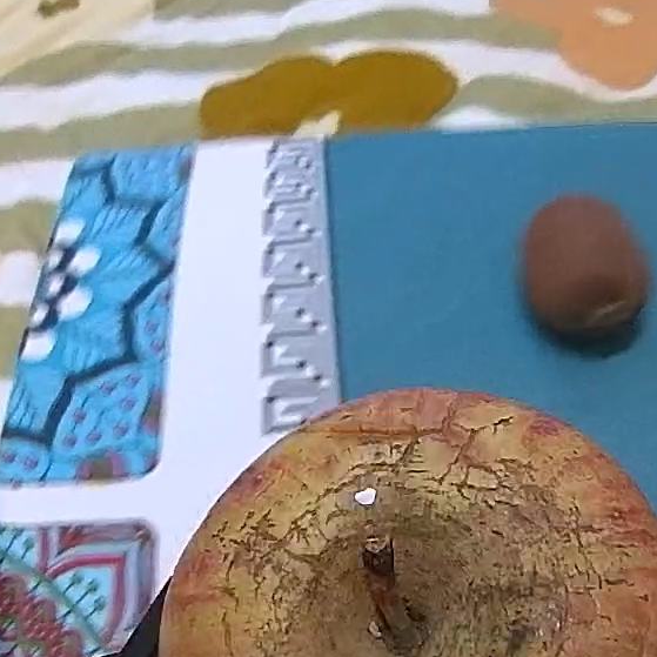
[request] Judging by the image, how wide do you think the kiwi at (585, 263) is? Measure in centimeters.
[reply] 5 cm or so.
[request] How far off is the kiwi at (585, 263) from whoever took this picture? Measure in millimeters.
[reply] Somewhere near 251 mm.
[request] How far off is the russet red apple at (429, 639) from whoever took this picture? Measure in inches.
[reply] It's roughly 3 in from the lens.
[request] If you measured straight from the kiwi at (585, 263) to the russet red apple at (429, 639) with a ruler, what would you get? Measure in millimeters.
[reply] Estimated: 201 mm.
